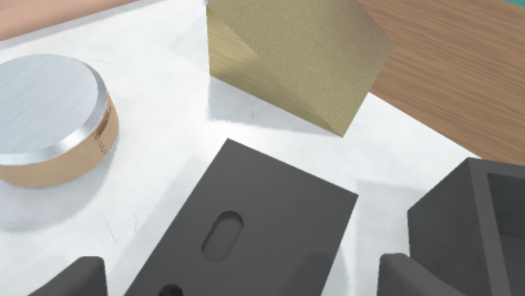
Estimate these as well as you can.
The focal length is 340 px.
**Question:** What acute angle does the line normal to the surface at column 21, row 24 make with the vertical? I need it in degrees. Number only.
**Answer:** 90

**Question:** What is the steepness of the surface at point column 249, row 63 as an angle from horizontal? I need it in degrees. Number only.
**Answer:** 90

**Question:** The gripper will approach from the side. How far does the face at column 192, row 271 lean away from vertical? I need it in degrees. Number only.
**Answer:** 90

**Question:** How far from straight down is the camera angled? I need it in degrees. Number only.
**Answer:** 35

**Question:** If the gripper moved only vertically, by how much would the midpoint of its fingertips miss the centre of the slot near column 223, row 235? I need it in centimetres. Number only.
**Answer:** 3

